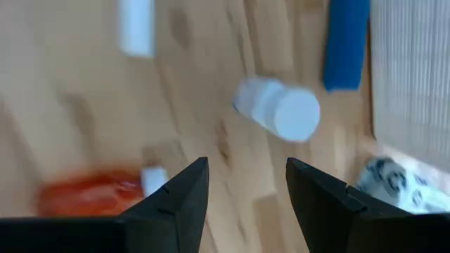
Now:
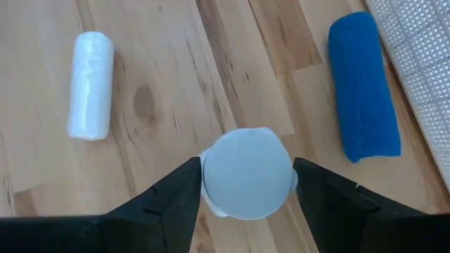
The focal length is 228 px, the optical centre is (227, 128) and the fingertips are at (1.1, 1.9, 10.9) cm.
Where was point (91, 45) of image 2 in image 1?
out of view
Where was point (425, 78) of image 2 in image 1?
[387, 37]
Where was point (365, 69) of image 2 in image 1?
[354, 23]
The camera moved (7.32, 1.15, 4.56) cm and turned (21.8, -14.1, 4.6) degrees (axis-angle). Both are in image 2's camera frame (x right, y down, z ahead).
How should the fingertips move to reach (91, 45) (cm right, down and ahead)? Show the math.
Same point in image 1: out of view, so can't triangulate
Depth by eye ≈ 16.3 cm
Right of the camera ≈ -9.9 cm
Down from the camera ≈ -6.0 cm
From the fingertips = (right, down, depth) − fingertips = (-9.9, -6.0, 16.3) − (1.1, 1.9, 10.9) = (-11.0, -7.9, 5.4) cm
Between the fingers? no
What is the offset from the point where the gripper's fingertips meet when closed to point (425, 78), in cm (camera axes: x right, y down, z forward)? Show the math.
Same point in image 1: (387, 37)
Lens distortion: small
Without the rotation = (387, 37) rotated by (-21.8, 14.1, -4.6) degrees = (461, 103)
Parallax in x = 461 − 425 = 36 px
Pixels from centre = 461 − 227 = 234 px
Depth = (focal length × move right − pixels from centre × move ahead) ÷ parallax = (228 × 7.32 − 234 × 4.56) ÷ 36 = (1668.96 − 1067.04) ÷ 36 = 601.92 ÷ 36 = 16.7 cm
Right of the camera ≈ 14.7 cm
Down from the camera ≈ -3.7 cm
From the fingertips = (right, down, depth) − fingertips = (14.7, -3.7, 16.7) − (1.1, 1.9, 10.9) = (13.6, -5.6, 5.8) cm
Between the fingers? no
